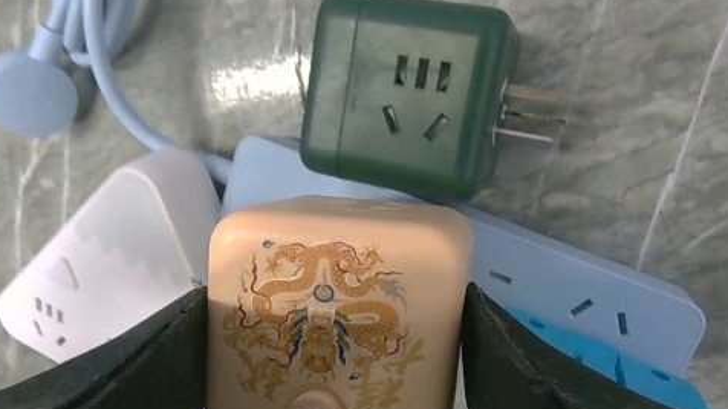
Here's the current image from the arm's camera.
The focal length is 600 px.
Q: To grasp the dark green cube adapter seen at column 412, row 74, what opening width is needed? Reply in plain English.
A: Approximately 2.3 in.
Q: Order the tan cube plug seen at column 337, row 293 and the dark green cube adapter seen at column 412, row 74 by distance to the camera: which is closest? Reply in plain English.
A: The tan cube plug is closer.
